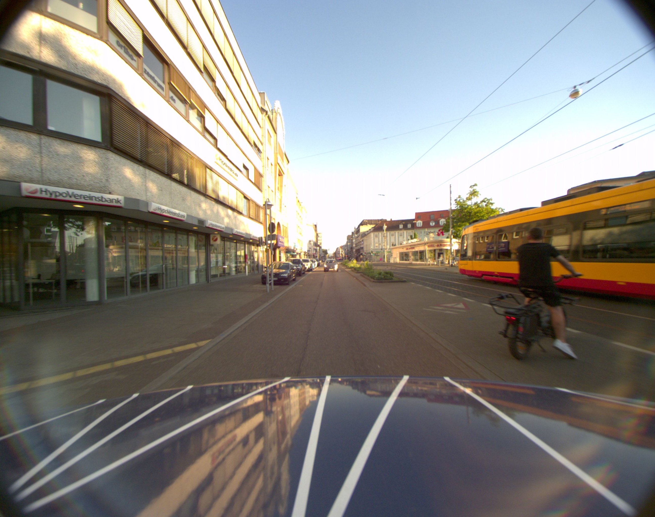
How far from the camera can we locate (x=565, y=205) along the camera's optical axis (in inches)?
305

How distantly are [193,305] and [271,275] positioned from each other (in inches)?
155

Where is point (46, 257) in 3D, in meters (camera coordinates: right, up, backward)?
(-13.22, 0.16, -10.78)

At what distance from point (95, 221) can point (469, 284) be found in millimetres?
15767

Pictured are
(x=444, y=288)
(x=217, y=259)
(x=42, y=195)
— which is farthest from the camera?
(x=217, y=259)

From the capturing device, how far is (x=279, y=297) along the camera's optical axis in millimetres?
10110

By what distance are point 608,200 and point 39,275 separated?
21.7 meters

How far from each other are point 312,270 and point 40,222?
23986mm

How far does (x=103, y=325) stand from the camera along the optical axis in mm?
5856

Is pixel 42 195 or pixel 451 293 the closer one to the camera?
pixel 42 195

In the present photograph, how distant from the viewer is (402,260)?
50.6 metres

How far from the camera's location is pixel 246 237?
643 inches

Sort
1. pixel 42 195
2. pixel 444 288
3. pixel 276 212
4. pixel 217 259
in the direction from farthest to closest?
pixel 276 212
pixel 217 259
pixel 444 288
pixel 42 195

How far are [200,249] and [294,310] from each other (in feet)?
30.5

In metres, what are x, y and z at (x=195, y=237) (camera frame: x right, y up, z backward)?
(-7.98, 1.41, -13.74)

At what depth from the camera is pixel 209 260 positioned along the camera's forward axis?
1392 centimetres

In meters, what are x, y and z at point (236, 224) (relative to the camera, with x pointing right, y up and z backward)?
(-6.75, 2.71, -16.89)

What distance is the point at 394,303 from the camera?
25.6 feet

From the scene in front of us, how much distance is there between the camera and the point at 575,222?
740 cm

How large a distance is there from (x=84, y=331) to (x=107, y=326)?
1.32 feet

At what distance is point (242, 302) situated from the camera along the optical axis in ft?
28.9

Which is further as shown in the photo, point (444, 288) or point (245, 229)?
point (245, 229)

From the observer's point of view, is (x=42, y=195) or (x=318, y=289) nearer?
(x=42, y=195)
